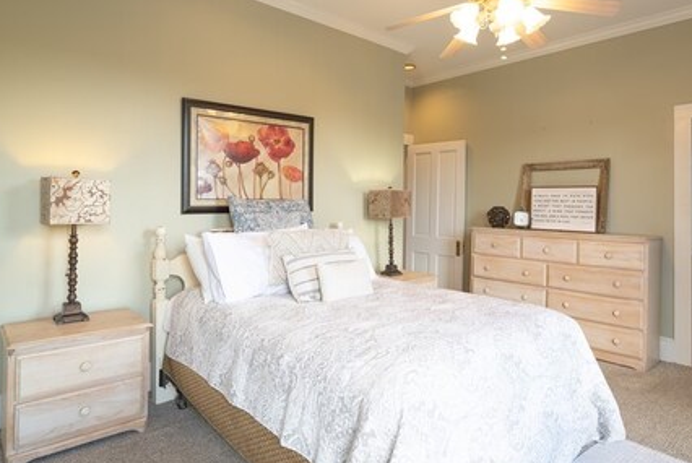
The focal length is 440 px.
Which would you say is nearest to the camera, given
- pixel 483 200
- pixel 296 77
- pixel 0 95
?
pixel 0 95

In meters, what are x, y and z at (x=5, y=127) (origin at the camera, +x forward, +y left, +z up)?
(2.36, 1.78, 0.56)

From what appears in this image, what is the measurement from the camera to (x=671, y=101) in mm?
3409

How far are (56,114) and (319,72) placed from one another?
190 cm

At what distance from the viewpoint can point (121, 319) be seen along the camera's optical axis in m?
2.46

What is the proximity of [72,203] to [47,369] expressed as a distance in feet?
2.57

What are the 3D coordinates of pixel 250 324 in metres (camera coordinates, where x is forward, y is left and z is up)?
(2.14, 0.44, -0.43)

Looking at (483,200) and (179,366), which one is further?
(483,200)

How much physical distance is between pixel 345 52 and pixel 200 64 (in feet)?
4.37

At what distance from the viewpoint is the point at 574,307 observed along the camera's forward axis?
11.9 feet

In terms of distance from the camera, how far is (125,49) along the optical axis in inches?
106

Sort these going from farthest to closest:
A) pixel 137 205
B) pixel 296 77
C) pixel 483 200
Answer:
pixel 483 200
pixel 296 77
pixel 137 205

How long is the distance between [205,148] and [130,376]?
1.46m

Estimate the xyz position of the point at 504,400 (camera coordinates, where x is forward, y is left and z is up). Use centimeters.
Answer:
(158, -57, -59)

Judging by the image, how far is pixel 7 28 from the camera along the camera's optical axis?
2.34m

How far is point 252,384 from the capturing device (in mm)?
1930

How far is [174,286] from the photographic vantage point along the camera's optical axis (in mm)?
2954

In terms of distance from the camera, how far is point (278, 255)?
2714mm

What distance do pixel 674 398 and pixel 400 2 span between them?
3.36 meters

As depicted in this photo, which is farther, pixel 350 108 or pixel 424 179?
pixel 424 179

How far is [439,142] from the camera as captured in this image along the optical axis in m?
5.11

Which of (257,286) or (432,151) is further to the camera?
(432,151)

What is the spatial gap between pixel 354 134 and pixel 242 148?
113 centimetres
